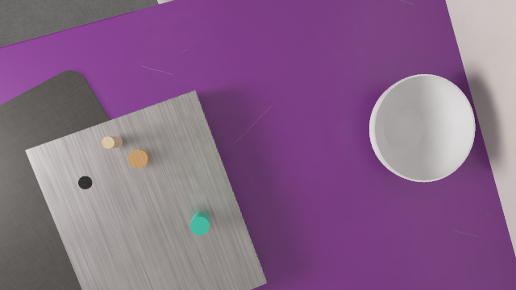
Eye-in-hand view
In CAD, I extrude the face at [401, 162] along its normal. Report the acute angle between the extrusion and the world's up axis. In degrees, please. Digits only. 41
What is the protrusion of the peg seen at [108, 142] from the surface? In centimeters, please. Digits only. 2.6
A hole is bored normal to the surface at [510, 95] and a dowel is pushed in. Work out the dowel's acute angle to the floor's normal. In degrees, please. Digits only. 90
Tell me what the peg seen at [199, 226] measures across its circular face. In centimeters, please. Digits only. 1.8
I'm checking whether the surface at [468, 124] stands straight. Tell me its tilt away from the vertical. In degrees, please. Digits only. 8
